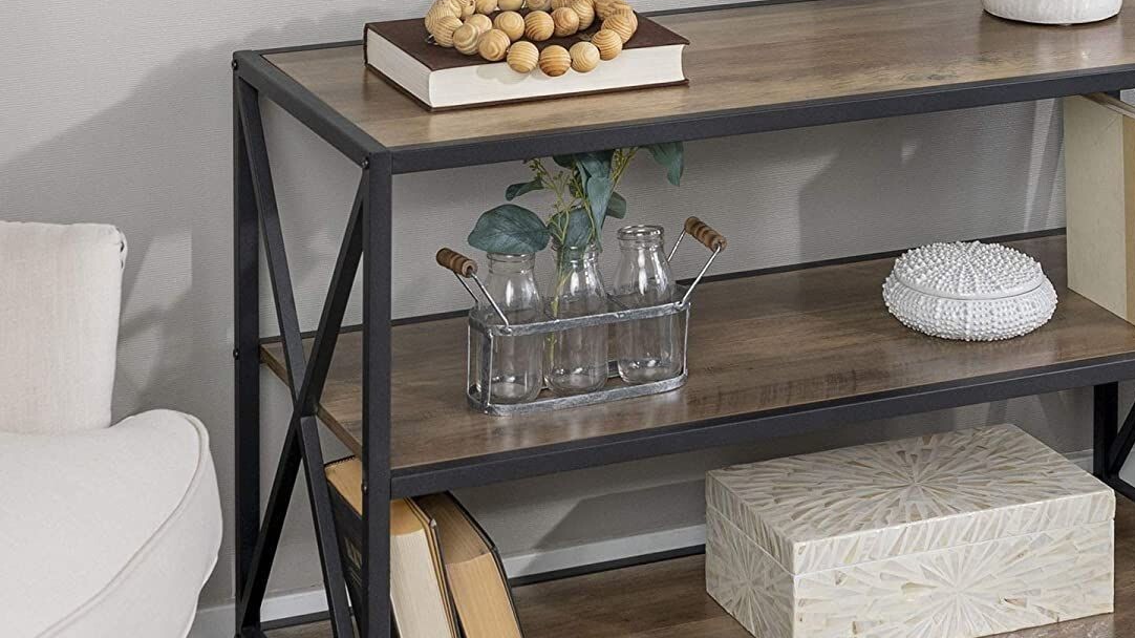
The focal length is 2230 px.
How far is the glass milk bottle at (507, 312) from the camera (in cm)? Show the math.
Edge pixels: (508, 254), (508, 405)
Physical size ≈ 14.8 cm
Apparent size = 405 - 254 = 151 px
Distance from the camera = focal length · physical size / apparent size = 2230 · 14.8 / 151 = 218.6 cm
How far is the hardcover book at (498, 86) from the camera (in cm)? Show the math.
Edge pixels: (364, 63), (683, 63)
Physical size ≈ 30.6 cm
Apparent size = 683 - 364 = 319 px
Distance from the camera = focal length · physical size / apparent size = 2230 · 30.6 / 319 = 213.9 cm
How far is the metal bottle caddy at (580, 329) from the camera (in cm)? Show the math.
Edge pixels: (447, 271), (724, 237)
Physical size ≈ 27.7 cm
Apparent size = √((724 - 447)² + (271 - 237)²) = 279 px
Distance from the camera = focal length · physical size / apparent size = 2230 · 27.7 / 279 = 221.4 cm
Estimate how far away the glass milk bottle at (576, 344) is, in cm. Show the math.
Edge pixels: (577, 248), (576, 395)
Physical size ≈ 14.7 cm
Apparent size = √((577 - 576)² + (395 - 248)²) = 147 px
Distance from the camera = focal length · physical size / apparent size = 2230 · 14.7 / 147 = 223.0 cm
